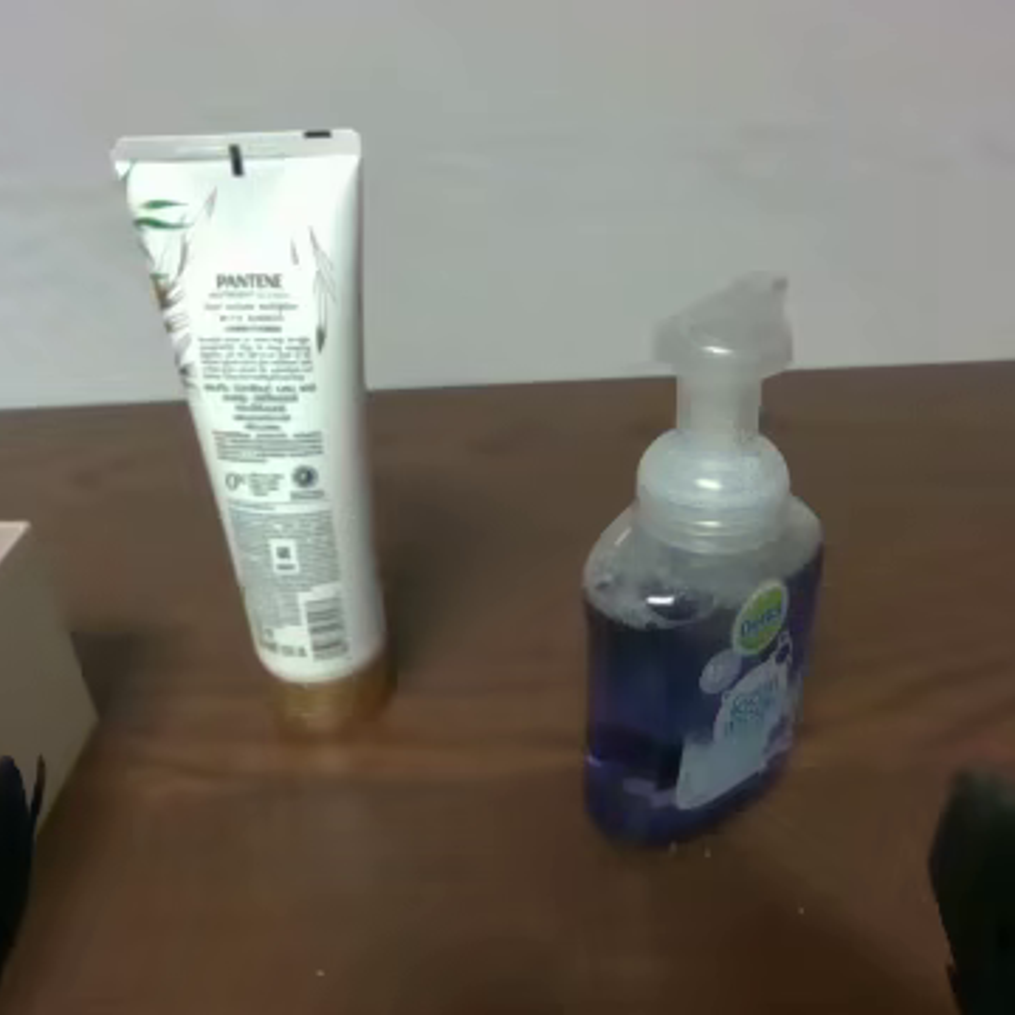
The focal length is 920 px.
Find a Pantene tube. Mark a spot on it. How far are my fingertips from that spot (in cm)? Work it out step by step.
Where the fingertips would meet: at (477, 839), depth ≈ 9.5 cm
Pantene tube: at (246, 207), depth ≈ 26.3 cm
Ahead = object depth - fingertip depth = 26.3 - 9.5 = 16.8 cm
Right of the fingertips ≈ -6.7 cm
Down from the fingertips ≈ -12.0 cm
Distance = √(ahead² + right² + down²) = √(16.8² + (-6.7)² + (-12.0)²) = 21.7 cm
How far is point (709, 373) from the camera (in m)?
0.23
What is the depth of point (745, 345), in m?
0.23
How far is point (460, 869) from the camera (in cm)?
29.1
